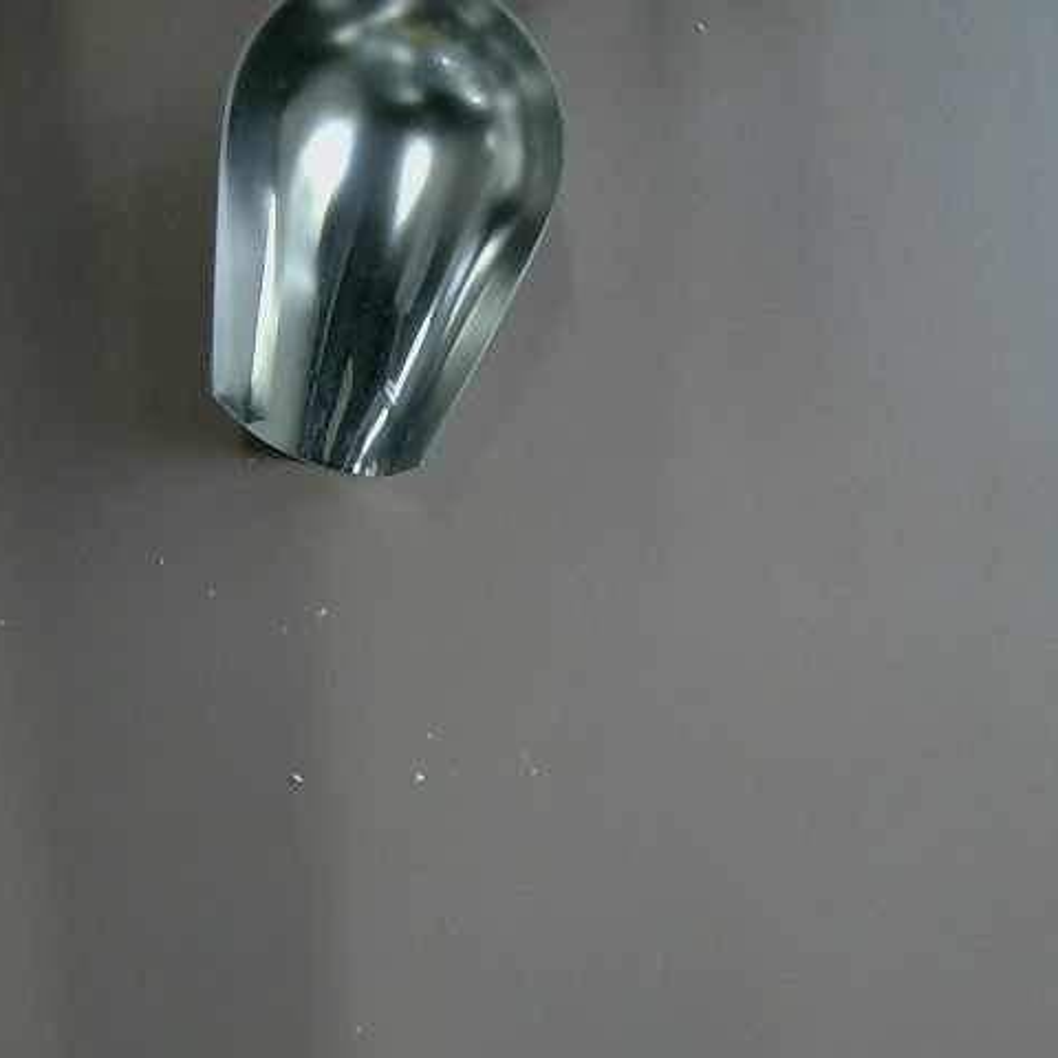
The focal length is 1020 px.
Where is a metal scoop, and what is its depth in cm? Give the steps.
Pixel: (393, 166)
Edge pixels: (218, 226), (537, 243)
Apparent size = sqrt((537 - 218)**2 + (243 - 226)**2) = 319 px
Actual size ~ 9.2 cm
Distance = focal length * actual size / apparent size = 1020 * 9.2 / 319 = 29.4 cm
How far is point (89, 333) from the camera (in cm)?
32.5
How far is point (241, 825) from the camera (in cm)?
33.6
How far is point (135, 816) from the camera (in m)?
0.334
